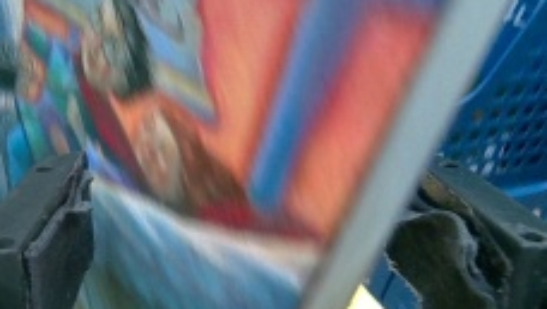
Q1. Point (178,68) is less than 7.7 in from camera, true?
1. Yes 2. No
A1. 1. Yes

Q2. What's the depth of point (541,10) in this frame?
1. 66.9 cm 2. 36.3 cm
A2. 2. 36.3 cm

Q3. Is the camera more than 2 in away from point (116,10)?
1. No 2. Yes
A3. 2. Yes

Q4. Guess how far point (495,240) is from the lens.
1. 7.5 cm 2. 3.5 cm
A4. 1. 7.5 cm

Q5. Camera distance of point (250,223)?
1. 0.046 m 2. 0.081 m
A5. 2. 0.081 m

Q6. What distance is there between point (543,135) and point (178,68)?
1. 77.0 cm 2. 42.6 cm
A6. 2. 42.6 cm

